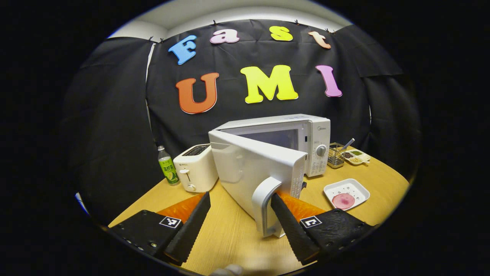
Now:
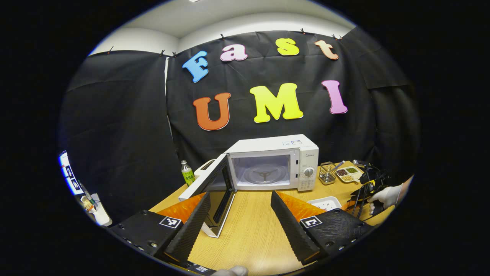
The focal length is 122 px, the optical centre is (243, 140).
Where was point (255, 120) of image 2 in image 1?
[246, 100]
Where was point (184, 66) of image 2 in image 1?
[170, 49]
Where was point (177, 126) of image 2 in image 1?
[155, 111]
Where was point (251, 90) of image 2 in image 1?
[242, 70]
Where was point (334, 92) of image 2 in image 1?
[328, 76]
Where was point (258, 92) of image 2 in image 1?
[250, 73]
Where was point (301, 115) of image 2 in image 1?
[295, 96]
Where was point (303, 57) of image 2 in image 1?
[297, 44]
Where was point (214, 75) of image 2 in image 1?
[201, 57]
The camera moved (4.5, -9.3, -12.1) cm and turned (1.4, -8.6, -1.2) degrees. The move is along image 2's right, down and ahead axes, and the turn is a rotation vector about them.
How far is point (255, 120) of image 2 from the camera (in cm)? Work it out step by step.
In image 1: (246, 100)
Lens distortion: too large to triangulate
Estimated depth ≈ 81.7 cm
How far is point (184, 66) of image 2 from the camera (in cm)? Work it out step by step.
In image 1: (170, 49)
Lens distortion: too large to triangulate
Estimated depth ≈ 79.9 cm
